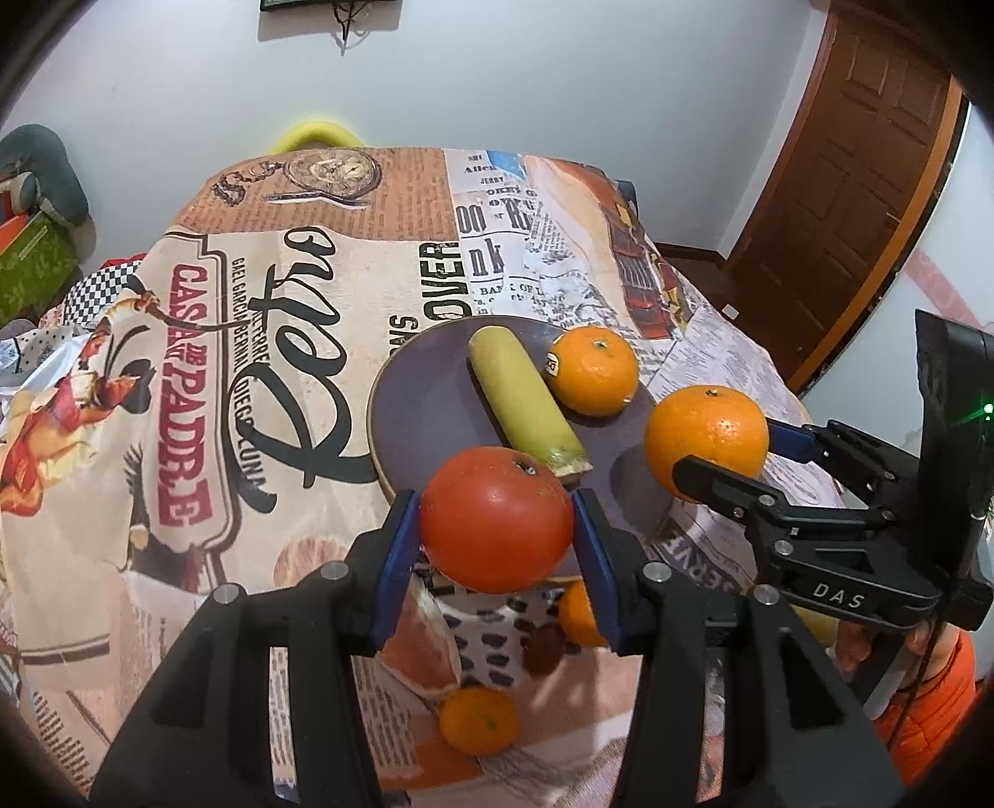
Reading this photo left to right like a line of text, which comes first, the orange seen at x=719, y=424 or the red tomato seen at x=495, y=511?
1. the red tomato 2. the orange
1
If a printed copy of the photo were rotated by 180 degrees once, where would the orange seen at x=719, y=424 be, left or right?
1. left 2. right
1
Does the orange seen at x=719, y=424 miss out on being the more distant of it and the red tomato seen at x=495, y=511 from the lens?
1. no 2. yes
1
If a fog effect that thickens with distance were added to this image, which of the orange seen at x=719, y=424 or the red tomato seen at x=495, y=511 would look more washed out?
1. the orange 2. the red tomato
1
